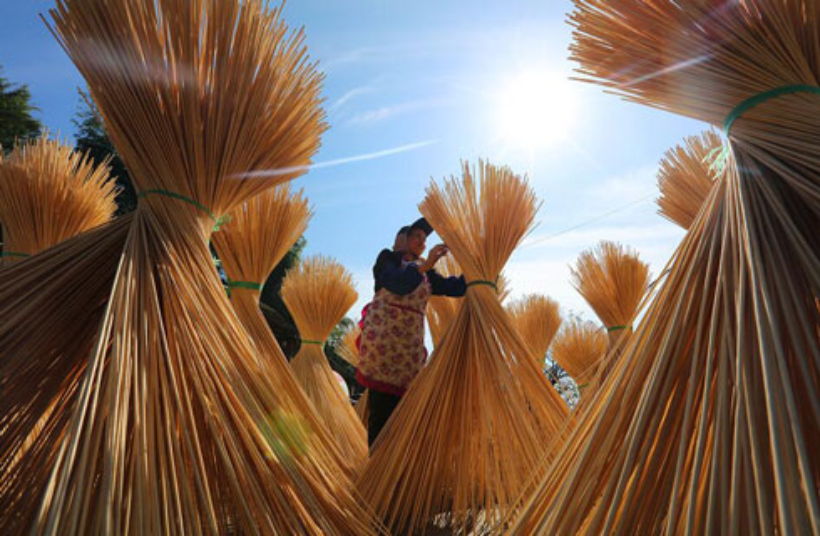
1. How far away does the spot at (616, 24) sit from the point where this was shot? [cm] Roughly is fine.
approximately 156 cm
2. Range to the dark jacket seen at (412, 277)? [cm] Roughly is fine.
approximately 307 cm
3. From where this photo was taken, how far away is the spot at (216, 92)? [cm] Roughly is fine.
approximately 186 cm
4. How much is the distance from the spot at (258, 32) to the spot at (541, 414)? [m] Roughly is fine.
approximately 1.85 m
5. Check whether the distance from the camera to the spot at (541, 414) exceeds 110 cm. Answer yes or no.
yes
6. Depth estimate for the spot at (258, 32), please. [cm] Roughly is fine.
approximately 190 cm
